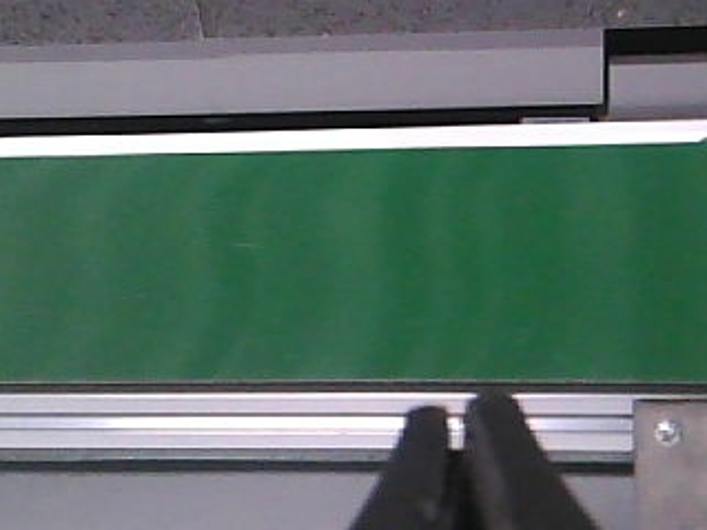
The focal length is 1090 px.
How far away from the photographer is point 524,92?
601mm

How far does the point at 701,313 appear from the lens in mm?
318

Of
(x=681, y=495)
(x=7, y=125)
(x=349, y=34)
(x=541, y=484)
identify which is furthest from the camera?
(x=7, y=125)

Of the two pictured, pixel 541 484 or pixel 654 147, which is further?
pixel 654 147

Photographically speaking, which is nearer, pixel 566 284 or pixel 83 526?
pixel 566 284

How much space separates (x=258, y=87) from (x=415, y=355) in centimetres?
34.3

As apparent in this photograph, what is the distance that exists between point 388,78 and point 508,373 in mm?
334

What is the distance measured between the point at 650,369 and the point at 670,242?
6.9 centimetres

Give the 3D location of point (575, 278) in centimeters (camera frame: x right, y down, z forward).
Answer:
(7.0, 0.4, 34.2)

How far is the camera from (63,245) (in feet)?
1.303

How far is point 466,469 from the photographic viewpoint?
0.098 meters

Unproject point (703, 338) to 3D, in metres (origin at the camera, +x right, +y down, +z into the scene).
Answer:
(0.100, 0.021, 0.308)

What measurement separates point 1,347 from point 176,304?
0.052 metres

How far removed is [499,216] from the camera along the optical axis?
0.380 metres

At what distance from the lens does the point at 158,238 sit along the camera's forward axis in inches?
15.46

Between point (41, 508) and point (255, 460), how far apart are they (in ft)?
0.285

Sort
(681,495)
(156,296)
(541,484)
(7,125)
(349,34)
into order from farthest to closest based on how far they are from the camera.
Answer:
(7,125) > (349,34) > (156,296) > (681,495) > (541,484)

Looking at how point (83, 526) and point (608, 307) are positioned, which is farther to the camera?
point (83, 526)

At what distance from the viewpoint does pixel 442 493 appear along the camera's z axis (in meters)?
0.093

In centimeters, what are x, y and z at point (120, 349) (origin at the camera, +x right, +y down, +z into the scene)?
(-6.9, 2.5, 33.9)

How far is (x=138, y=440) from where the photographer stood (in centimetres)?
32.8

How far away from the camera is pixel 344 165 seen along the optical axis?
42.5 centimetres

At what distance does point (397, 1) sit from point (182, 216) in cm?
22.3
